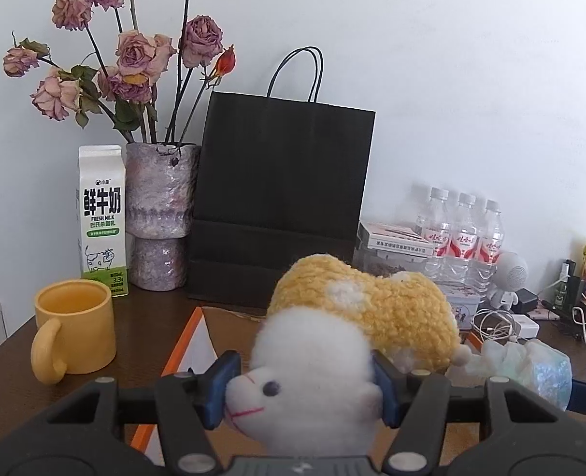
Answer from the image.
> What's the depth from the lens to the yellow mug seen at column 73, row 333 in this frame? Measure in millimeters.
Roughly 308 mm.
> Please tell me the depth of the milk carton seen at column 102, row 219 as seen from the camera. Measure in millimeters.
Roughly 476 mm.
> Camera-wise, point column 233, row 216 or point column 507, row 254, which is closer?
Point column 233, row 216.
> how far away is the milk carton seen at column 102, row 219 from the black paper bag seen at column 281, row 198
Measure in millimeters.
Roughly 269 mm.
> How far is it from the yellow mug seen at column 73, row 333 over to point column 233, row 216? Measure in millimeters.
Roughly 294 mm.
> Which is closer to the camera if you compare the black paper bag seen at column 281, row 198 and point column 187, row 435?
Point column 187, row 435.
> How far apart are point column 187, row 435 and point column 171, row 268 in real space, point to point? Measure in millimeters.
Roughly 532 mm.
